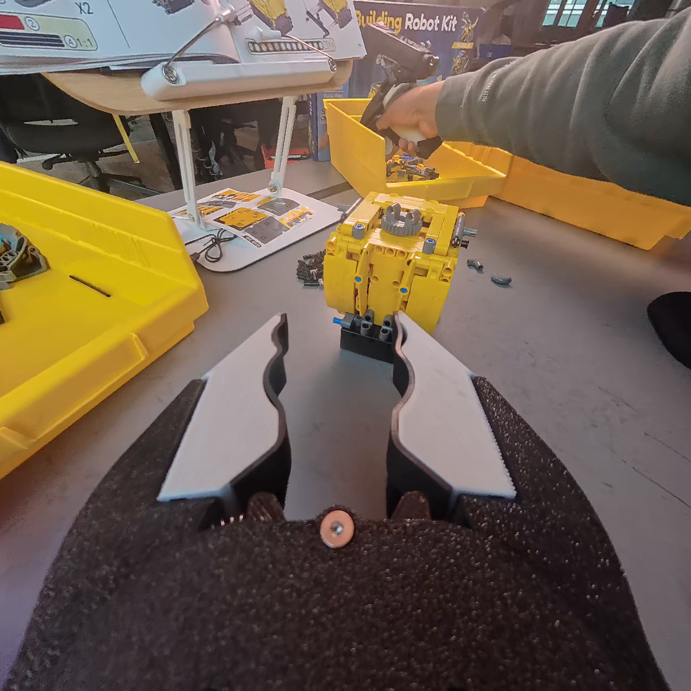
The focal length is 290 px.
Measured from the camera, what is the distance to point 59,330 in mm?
256

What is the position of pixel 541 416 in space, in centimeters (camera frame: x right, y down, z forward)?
(15.0, 5.4, 22.2)

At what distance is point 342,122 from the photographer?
18.67 inches

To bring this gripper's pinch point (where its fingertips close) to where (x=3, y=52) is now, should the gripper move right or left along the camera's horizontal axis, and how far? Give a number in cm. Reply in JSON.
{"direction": "left", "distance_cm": 20.4}

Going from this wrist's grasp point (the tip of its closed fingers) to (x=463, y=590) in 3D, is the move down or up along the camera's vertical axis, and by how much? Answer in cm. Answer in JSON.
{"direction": "down", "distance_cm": 5.2}

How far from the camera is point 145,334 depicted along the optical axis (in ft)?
0.668

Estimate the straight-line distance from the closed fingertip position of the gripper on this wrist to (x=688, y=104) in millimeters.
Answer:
335

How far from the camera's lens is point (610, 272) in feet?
1.190

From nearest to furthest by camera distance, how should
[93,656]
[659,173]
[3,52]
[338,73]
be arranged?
[93,656] → [3,52] → [659,173] → [338,73]

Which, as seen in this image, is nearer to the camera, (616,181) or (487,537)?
(487,537)

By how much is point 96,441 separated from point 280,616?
0.223 meters

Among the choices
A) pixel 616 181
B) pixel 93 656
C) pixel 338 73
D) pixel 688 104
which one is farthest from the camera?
pixel 338 73

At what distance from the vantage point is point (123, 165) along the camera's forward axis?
2.343m

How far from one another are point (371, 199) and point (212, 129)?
2.100m

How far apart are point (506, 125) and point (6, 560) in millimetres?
564

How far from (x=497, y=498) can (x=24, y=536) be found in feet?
0.792

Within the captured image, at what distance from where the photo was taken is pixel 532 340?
278mm

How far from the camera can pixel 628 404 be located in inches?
9.13

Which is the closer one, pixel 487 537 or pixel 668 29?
pixel 487 537

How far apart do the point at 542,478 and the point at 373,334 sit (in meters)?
0.184

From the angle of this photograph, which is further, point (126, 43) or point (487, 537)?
point (126, 43)

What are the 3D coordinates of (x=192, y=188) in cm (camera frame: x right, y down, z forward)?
(-17.6, -18.1, 33.3)

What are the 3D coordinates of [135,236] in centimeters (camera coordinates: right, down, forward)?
(-16.6, -8.7, 23.0)

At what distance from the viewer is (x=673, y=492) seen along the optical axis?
0.616 ft

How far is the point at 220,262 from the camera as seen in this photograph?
337mm

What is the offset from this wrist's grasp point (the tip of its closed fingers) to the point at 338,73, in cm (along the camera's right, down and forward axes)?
(-0.9, -32.0, 20.4)

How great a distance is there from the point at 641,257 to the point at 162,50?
0.572 metres
